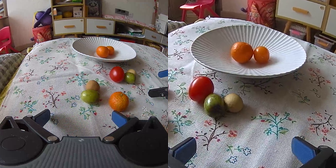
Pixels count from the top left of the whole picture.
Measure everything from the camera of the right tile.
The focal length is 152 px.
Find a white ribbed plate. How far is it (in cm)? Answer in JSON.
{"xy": [212, 44], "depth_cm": 28.5}
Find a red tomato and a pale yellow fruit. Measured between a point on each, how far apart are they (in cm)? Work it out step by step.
Red tomato: pixel (200, 89), depth ~ 19.4 cm
Pale yellow fruit: pixel (233, 102), depth ~ 18.9 cm
Difference in the image plane ~ 4.7 cm
Depth difference = 19.4 - 18.9 = 0.5 cm
Distance = sqrt(difference in the image plane**2 + depth difference**2) = sqrt(4.7**2 + 0.5**2) = 4.7 cm
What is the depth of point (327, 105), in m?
0.22
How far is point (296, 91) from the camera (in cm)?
23.4
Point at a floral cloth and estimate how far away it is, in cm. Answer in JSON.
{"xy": [316, 107], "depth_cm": 21.2}
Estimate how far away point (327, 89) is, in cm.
24.6
